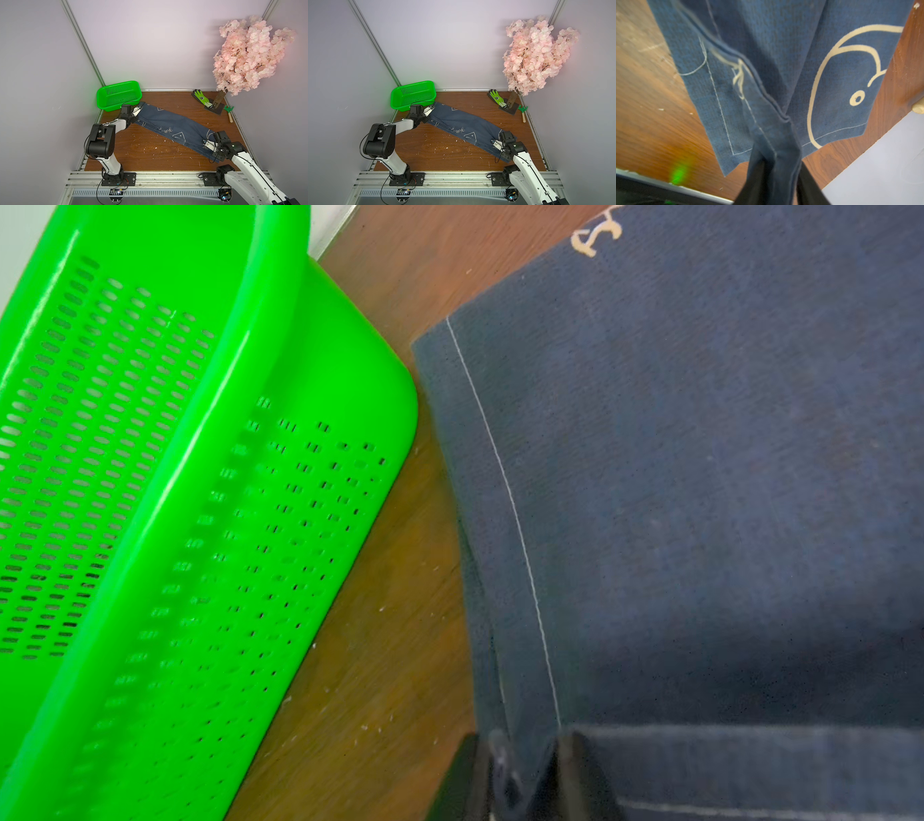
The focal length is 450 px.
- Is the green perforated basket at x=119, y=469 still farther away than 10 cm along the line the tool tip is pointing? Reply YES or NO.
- YES
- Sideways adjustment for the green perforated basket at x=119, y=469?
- It comes to 24.4 cm to the left.
